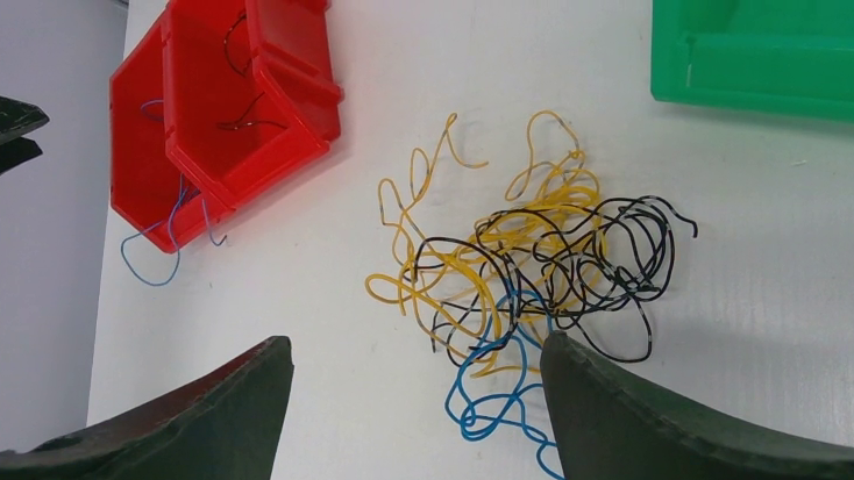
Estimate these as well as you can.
Query: fingers to the green plastic bin at pixel (x=795, y=57) how far
[cm] Tell me briefly.
Result: I'd put it at 16.7 cm.
Query: How far past the fingertips, in the pointing direction, is the R-hand red bin at pixel (x=208, y=31) in cm? Tell me briefly.
Result: Around 36.7 cm forward.
Query: The gripper must shift which way to line up with the R-hand red bin at pixel (x=208, y=31), left or right? Tell me briefly.
Result: Looks like left.
